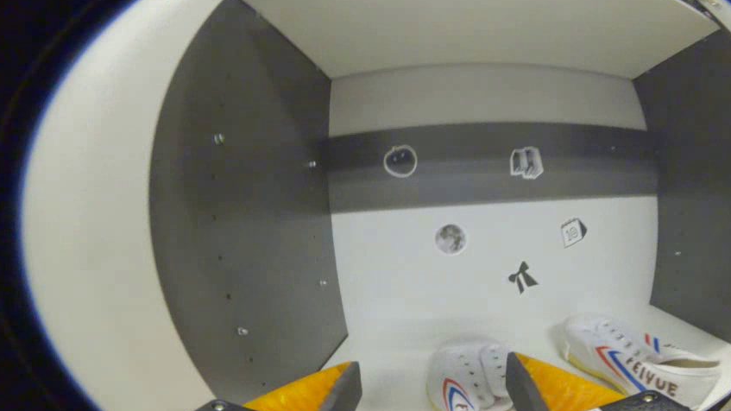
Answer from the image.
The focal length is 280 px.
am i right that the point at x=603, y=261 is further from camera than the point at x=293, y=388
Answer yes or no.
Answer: yes
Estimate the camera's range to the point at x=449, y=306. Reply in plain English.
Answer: I'd estimate 33.5 centimeters.
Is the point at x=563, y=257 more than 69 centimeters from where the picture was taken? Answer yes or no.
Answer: no
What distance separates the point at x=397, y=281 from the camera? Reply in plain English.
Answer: The point at x=397, y=281 sits about 35.2 centimeters away.
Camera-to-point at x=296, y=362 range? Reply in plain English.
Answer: It's roughly 23.9 centimeters from the lens.
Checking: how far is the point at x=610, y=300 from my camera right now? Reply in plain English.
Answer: The point at x=610, y=300 sits about 26.8 centimeters away.
